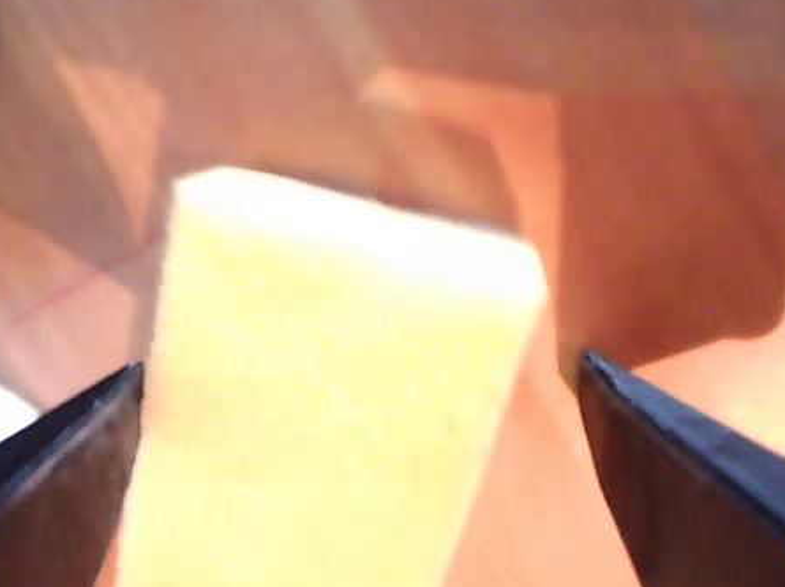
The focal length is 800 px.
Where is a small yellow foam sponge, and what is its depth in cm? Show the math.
Position in the image: (343, 334)
Edges: (147, 391), (488, 446)
Size in the image = √((488 − 147)² + (446 − 391)²) = 345 px
Real size ≈ 5.4 cm
Distance = focal length × real size ÷ size in the image = 800 × 5.4 ÷ 345 = 12.5 cm
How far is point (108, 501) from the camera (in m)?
0.12
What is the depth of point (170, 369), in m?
0.12
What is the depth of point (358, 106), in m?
0.13
